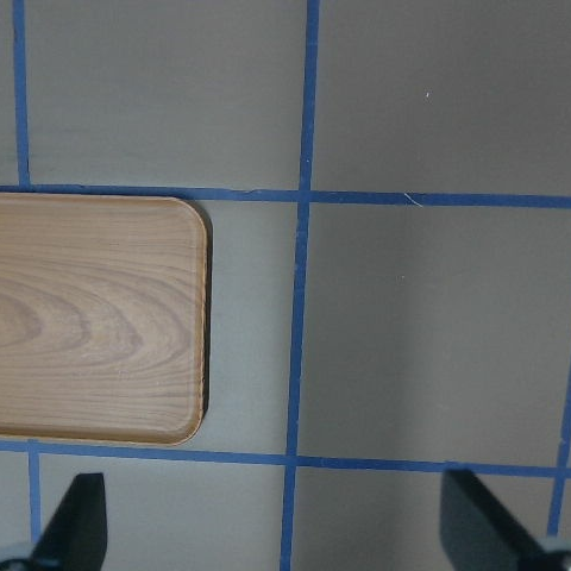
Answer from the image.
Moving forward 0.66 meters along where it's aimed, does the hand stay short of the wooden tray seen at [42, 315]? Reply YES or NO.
NO
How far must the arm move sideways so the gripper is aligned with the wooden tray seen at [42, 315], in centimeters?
left: 17.9 centimeters
